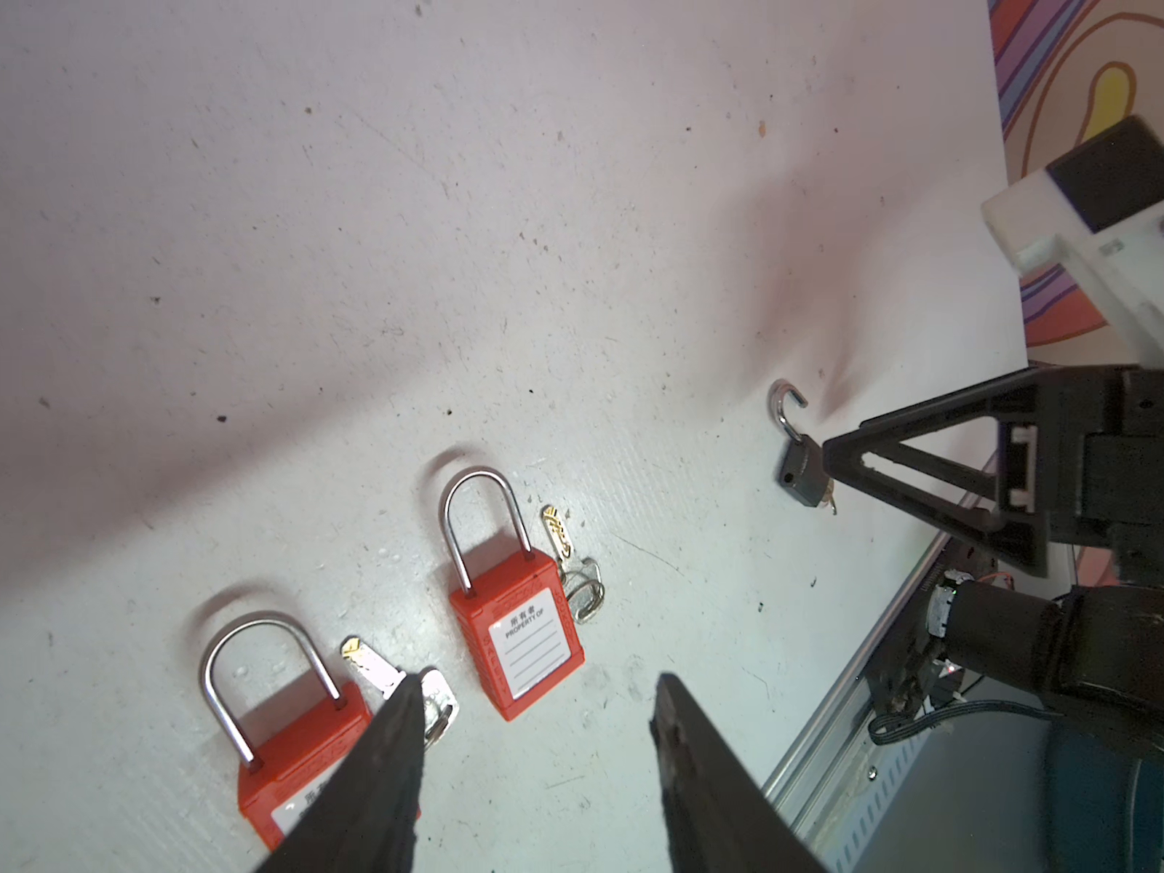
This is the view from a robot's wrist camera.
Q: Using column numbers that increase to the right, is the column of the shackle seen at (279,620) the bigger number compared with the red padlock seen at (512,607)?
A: no
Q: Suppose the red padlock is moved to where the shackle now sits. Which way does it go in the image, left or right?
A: left
